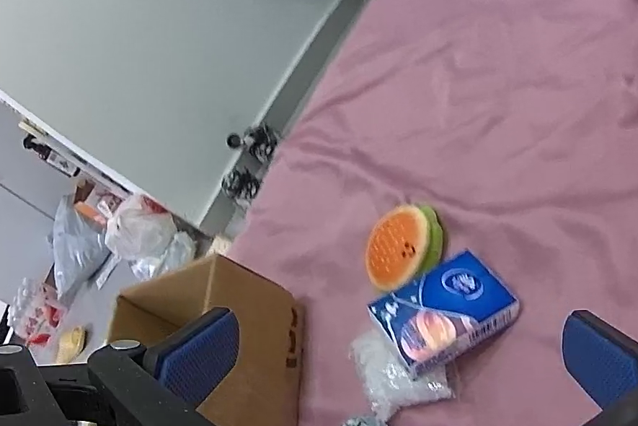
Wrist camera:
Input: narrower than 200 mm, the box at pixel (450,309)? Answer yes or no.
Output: Yes.
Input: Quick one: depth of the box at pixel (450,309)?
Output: From the viewpoint of this photo, the box at pixel (450,309) is 296 mm away.
